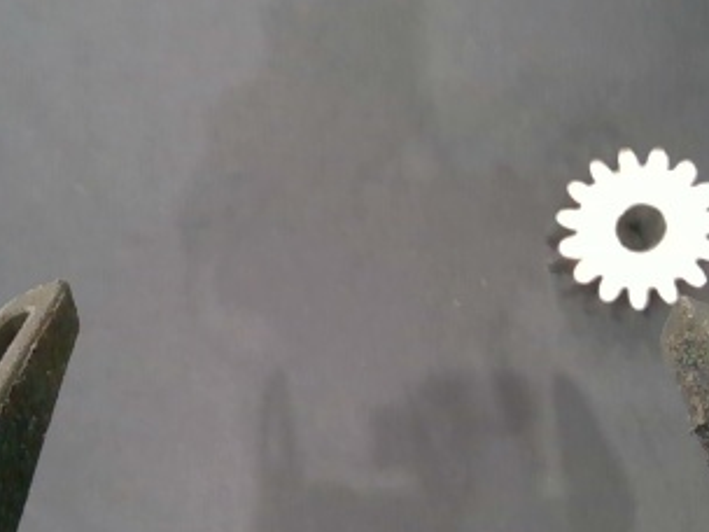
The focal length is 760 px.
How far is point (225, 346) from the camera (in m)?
0.294
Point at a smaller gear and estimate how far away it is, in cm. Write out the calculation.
Location: (642, 220)
Edge pixels: (586, 284), (695, 175)
Apparent span = √((695 − 586)² + (284 − 175)²) = 154 px
Real span ≈ 4.8 cm
Depth = focal length × real span / apparent span = 760 × 4.8 / 154 = 23.7 cm
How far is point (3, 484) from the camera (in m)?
0.096
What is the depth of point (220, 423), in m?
0.294
